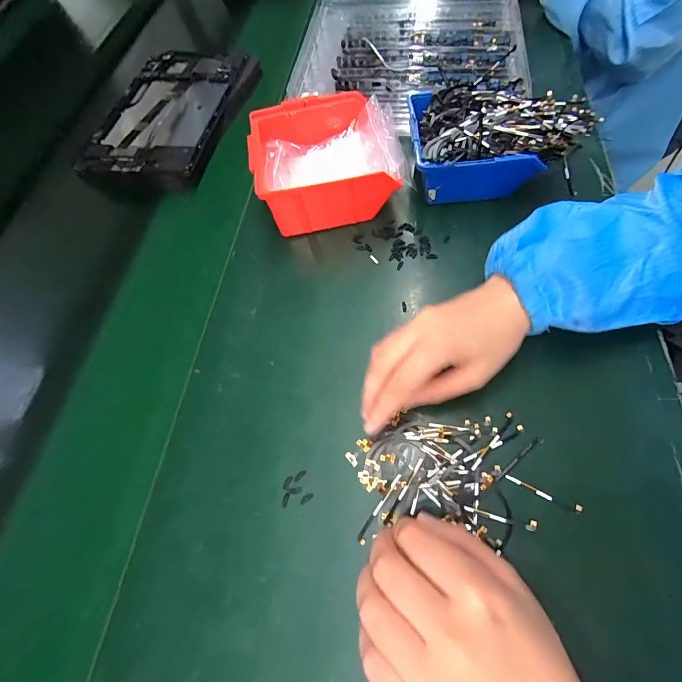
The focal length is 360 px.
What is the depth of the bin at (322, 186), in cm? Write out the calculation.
Opposite edges: (248, 164), (402, 164)
Actual span ~ 16.3 cm
Span in pixels = 402 - 248 = 154 px
Distance = focal length * actual span / span in pixels = 360 * 16.3 / 154 = 38.1 cm
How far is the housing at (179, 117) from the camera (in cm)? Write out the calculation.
Opposite edges: (208, 56), (123, 196)
Actual span ~ 21.7 cm
Span in pixels = sqrt((208 - 123)**2 + (196 - 56)**2) = 164 px
Distance = focal length * actual span / span in pixels = 360 * 21.7 / 164 = 47.6 cm
